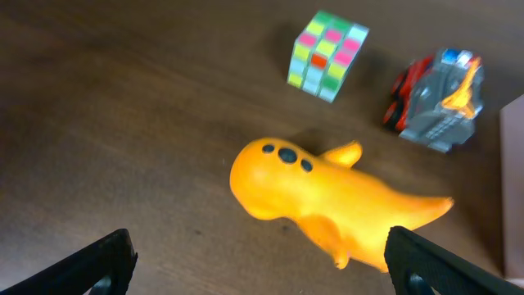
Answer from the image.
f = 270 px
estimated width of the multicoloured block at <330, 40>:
6cm
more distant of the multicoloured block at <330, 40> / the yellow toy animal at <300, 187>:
The multicoloured block
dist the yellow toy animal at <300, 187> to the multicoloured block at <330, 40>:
15cm
